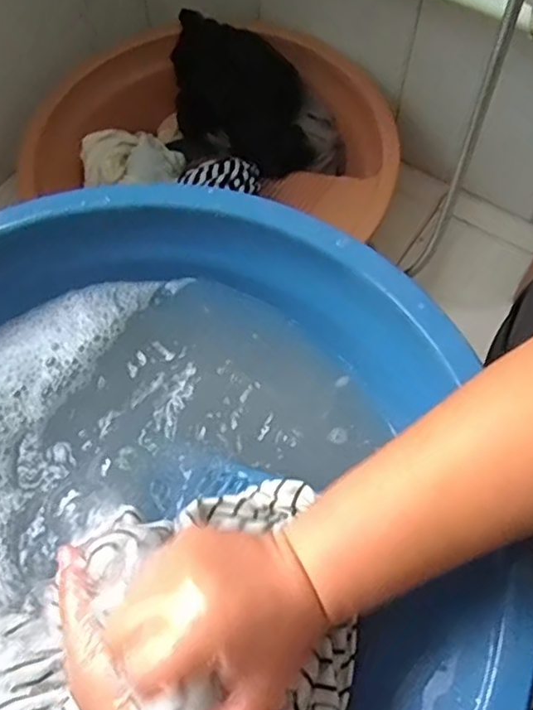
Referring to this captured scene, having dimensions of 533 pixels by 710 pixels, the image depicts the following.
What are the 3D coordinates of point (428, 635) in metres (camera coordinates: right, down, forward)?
(0.089, 0.155, 0.353)

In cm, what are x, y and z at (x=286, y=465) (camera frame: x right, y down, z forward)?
(1.5, 8.0, 46.9)

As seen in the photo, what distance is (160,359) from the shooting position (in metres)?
0.510

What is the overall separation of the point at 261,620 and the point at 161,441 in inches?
8.63

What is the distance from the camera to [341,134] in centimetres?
95.1

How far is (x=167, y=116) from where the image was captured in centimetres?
101.7

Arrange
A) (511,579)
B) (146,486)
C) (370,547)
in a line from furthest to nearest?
(146,486) > (511,579) > (370,547)

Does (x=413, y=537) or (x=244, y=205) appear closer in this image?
(x=413, y=537)

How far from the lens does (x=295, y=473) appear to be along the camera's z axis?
46.6cm

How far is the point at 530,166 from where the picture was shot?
907mm

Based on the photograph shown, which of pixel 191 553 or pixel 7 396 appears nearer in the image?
pixel 191 553

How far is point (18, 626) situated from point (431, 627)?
0.840ft

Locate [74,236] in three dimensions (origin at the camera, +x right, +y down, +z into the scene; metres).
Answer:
(-0.150, -0.092, 0.507)

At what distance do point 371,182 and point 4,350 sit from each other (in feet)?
1.730

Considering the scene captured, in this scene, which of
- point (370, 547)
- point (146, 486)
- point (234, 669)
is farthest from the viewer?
point (146, 486)

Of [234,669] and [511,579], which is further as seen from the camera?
[511,579]

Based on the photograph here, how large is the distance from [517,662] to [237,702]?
15.4 centimetres

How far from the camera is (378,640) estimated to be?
35.9 cm

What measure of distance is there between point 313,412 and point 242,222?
0.152 metres

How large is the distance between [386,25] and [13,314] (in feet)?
2.214

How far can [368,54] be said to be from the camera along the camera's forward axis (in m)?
0.946

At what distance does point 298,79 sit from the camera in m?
0.964

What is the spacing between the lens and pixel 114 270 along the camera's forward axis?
0.527 m
